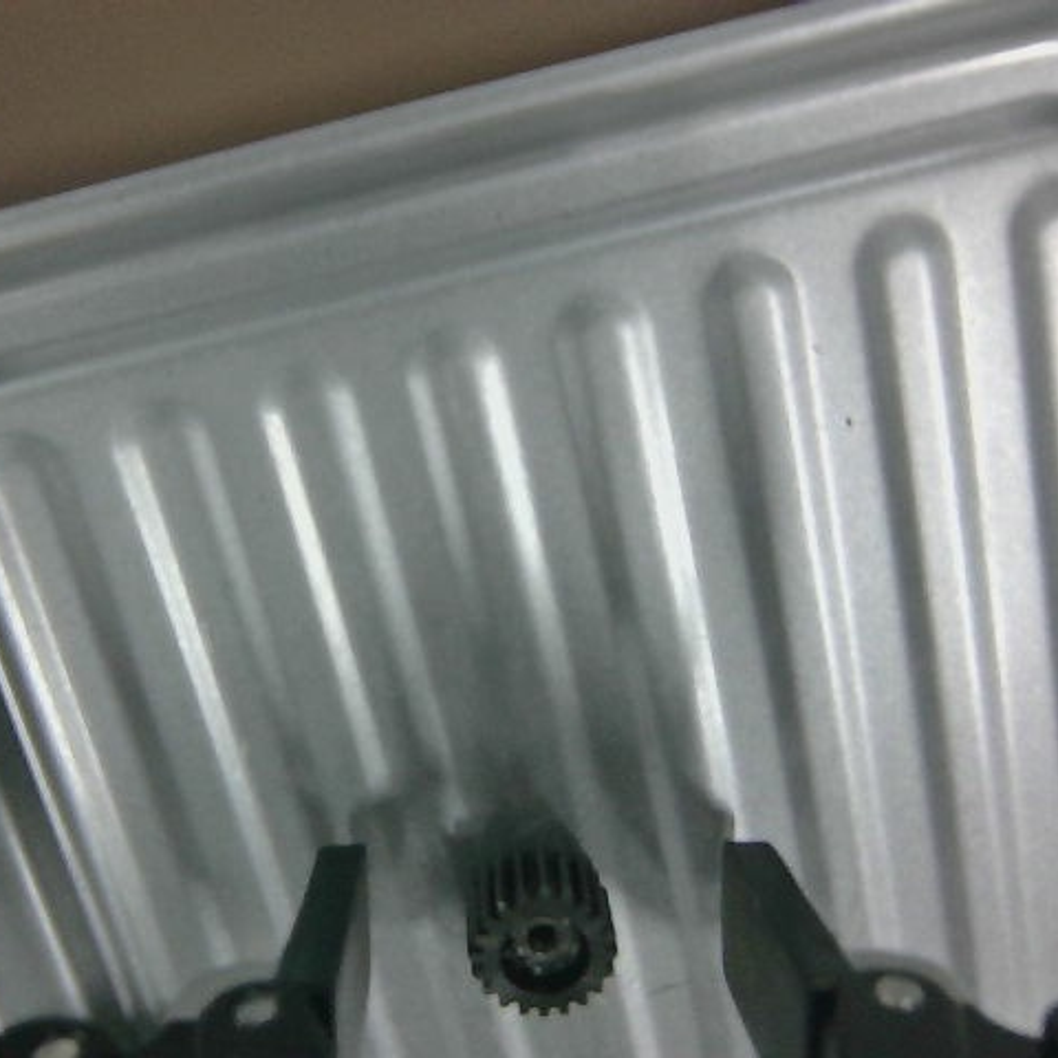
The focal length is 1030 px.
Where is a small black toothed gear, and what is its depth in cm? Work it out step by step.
Location: (538, 904)
Opposite edges: (468, 931), (607, 908)
Size in pixels = √((607 − 468)² + (931 − 908)²) = 141 px
Physical size ≈ 2.0 cm
Distance = focal length × physical size ÷ size in pixels = 1030 × 2.0 ÷ 141 = 14.6 cm
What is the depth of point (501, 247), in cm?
13.4
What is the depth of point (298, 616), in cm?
14.6
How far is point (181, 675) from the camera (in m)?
0.148
